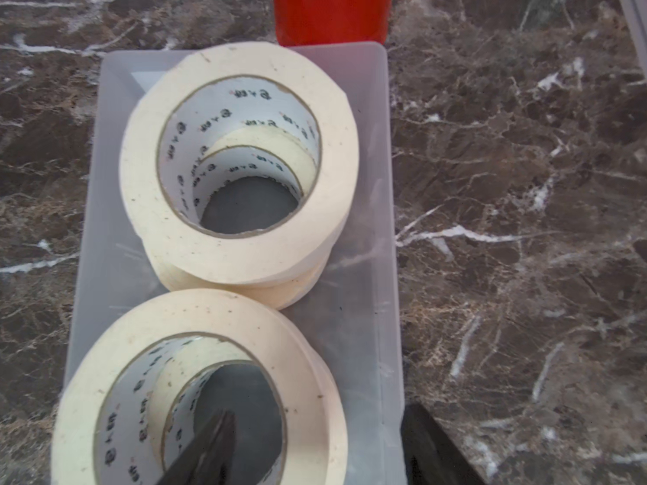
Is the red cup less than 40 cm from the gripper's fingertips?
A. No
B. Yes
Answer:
B.
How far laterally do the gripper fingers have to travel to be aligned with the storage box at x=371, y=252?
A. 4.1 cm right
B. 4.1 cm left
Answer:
A.
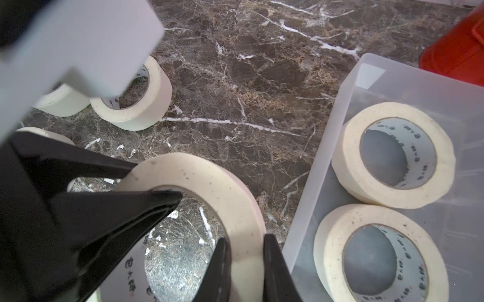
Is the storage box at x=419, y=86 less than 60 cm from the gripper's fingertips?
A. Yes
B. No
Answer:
A.
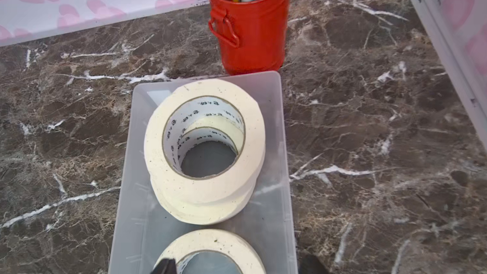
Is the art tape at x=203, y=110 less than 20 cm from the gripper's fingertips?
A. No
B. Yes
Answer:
B.
